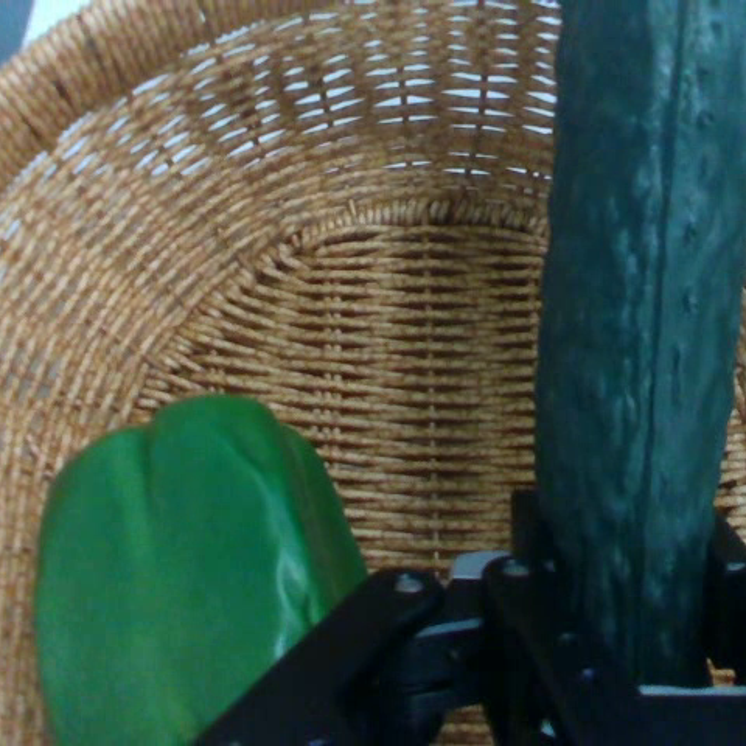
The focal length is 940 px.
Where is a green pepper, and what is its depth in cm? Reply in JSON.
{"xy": [176, 577], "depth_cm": 19.6}
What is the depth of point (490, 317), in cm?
27.4
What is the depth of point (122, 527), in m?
0.203
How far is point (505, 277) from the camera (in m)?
0.277
